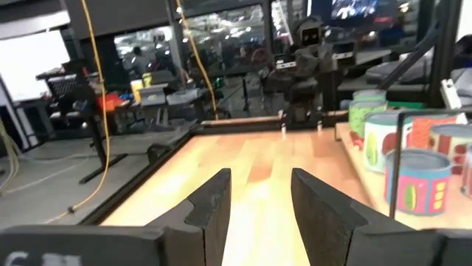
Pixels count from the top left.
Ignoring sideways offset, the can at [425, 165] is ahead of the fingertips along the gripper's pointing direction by 0.145 m.
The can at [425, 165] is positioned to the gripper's right.
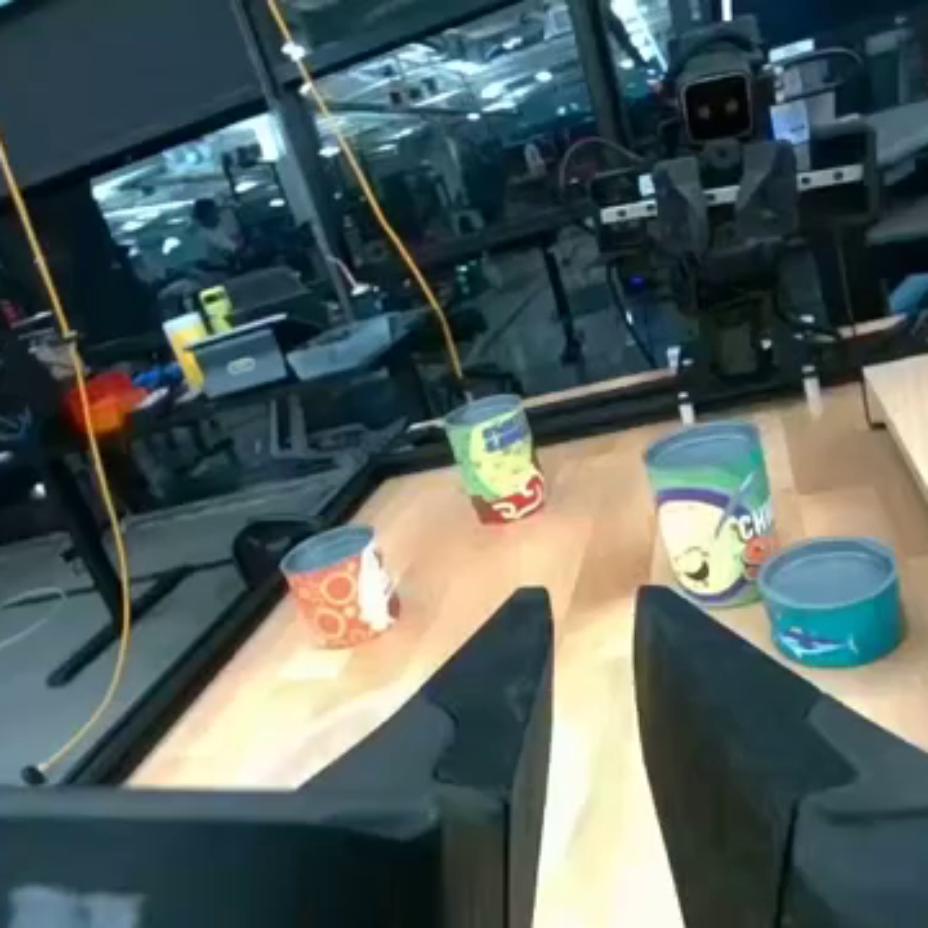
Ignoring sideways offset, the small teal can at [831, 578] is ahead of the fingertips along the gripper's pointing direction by 0.263 m.
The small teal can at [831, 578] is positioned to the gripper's right.
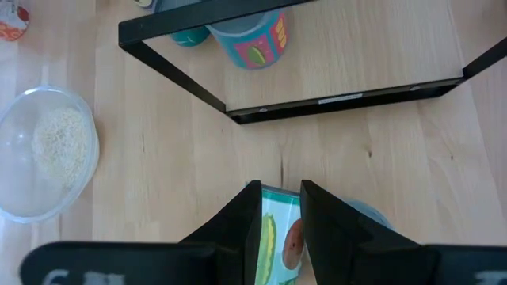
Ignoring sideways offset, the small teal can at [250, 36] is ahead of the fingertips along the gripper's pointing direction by 0.112 m.
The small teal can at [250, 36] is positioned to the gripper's left.
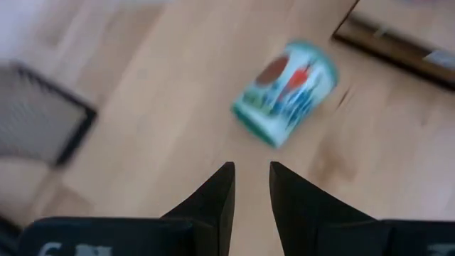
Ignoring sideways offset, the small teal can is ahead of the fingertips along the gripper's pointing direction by 0.105 m.
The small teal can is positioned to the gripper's right.
